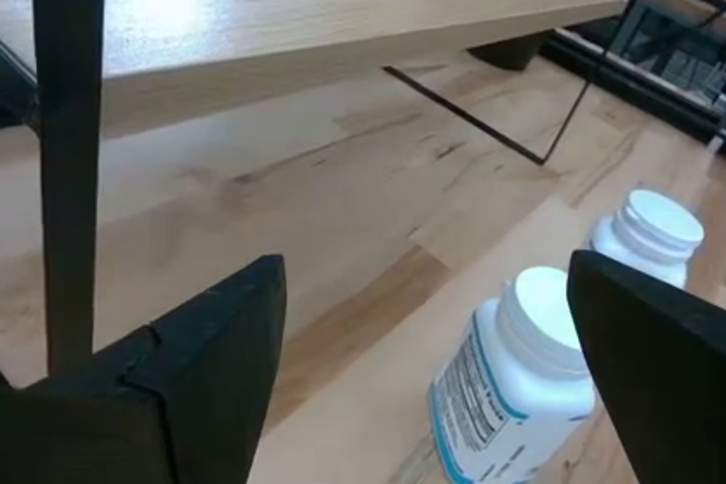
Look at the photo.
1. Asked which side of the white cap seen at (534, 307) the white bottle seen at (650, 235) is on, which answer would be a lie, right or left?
left
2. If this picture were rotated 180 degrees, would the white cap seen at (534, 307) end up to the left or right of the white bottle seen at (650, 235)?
right
